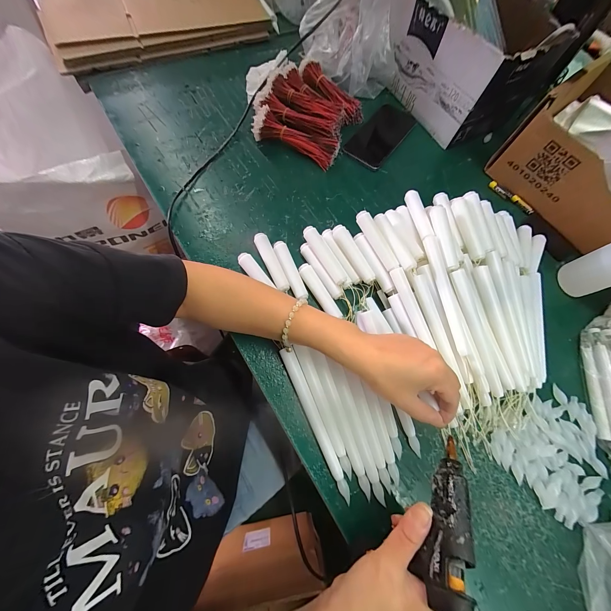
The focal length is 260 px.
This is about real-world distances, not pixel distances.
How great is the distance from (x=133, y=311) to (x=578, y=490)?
51.1 centimetres

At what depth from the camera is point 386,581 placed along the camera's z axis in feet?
0.631

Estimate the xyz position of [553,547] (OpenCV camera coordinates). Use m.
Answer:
(0.264, 0.258, 0.273)

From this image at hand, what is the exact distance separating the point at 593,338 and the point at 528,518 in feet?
0.812

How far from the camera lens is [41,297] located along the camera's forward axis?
17.5 cm

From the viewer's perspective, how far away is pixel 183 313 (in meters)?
0.291

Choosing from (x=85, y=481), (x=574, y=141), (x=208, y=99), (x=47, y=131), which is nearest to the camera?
(x=85, y=481)

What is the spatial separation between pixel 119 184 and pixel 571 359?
0.767 metres

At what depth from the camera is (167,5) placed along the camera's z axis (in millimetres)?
560

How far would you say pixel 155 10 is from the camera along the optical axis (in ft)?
1.901

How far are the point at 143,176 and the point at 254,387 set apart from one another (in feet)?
1.407

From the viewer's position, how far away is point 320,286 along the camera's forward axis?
351 millimetres

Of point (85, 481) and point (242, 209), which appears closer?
point (85, 481)

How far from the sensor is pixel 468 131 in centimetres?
44.6

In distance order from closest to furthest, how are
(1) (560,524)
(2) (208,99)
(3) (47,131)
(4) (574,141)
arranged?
(1) (560,524), (4) (574,141), (2) (208,99), (3) (47,131)

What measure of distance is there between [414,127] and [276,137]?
260mm

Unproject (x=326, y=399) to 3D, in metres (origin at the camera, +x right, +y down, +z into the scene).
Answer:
(0.025, 0.110, 0.301)

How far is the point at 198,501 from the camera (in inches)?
14.10

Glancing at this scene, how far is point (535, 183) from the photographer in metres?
0.400

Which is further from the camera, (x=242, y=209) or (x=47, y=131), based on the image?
(x=47, y=131)

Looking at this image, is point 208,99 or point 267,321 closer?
point 267,321

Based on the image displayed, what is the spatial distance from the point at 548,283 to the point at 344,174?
35.4 centimetres

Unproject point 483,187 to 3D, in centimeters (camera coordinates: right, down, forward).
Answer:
(30.7, -20.5, 44.4)
